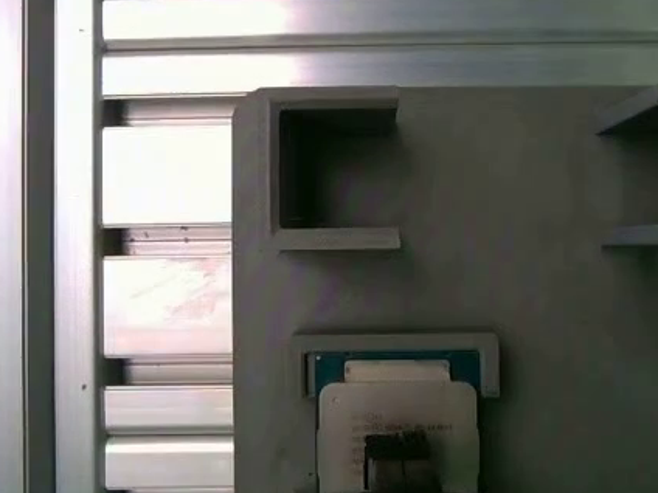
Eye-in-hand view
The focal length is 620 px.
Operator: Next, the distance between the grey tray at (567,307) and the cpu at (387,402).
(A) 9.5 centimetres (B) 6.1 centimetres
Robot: B
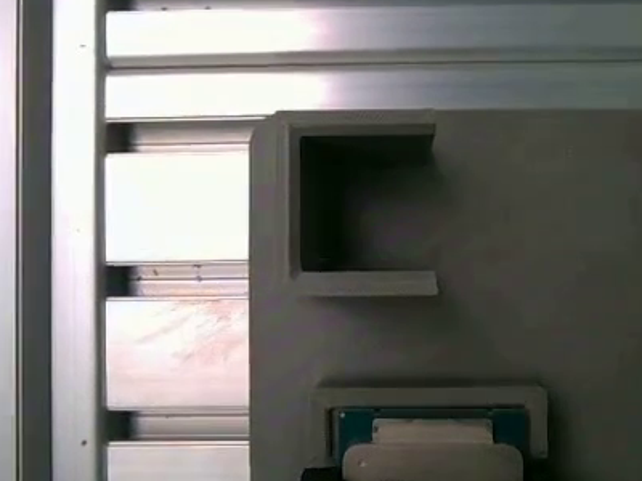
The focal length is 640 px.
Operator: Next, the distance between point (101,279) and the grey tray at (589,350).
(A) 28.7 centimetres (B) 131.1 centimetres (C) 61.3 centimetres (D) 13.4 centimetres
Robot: D
